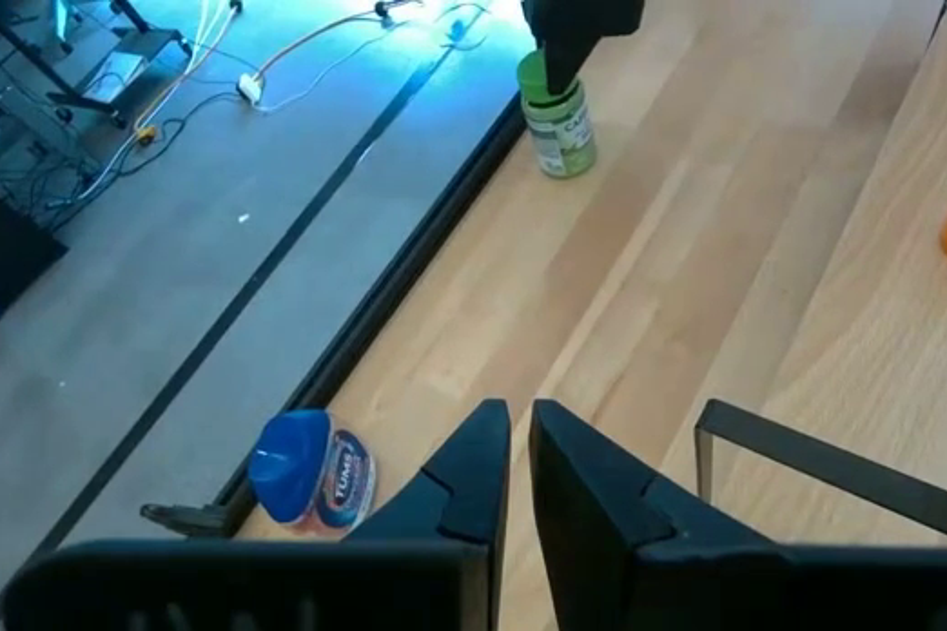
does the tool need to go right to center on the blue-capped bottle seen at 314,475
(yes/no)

no

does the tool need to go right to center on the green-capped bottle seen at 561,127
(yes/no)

yes

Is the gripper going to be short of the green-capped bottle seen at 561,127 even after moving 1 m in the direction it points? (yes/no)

no

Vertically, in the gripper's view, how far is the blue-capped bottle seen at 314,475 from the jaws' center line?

0.141 m down

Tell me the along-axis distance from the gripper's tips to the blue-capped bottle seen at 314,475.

around 0.197 m

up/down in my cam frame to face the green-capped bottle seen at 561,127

up

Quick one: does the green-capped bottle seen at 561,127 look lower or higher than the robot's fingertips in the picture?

higher

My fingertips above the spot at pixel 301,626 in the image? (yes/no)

yes

